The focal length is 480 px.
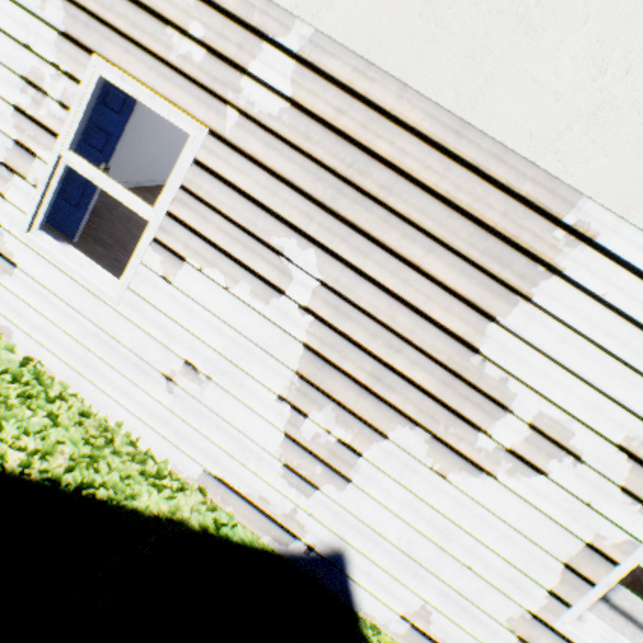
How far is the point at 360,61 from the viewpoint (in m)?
2.90

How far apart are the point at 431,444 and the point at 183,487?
2011 millimetres

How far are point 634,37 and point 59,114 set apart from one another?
3822mm

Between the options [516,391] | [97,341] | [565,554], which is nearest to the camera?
[516,391]

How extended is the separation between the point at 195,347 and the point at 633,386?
2.99m

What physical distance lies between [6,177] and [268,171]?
222cm

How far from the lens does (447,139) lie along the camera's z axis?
2.96 meters

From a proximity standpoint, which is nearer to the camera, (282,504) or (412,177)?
(412,177)

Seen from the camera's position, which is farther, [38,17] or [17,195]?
[17,195]

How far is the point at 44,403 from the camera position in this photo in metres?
3.83

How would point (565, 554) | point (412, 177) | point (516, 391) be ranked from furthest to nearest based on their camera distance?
point (565, 554) → point (516, 391) → point (412, 177)

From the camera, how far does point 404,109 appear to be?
116 inches

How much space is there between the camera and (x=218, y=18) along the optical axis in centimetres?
299

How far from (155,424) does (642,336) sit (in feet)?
11.7

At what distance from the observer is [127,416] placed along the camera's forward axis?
4.12 m

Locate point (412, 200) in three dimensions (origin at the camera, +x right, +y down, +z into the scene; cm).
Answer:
(59, -80, 311)

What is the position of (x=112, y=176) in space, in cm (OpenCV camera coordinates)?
(-358, -250, 788)

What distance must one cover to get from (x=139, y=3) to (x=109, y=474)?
3.45 meters

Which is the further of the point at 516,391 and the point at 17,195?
the point at 17,195

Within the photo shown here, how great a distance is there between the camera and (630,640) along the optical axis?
435 centimetres

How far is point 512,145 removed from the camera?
9.50 ft

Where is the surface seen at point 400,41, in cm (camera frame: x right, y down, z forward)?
(49, -174, 283)

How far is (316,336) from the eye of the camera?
3546 millimetres
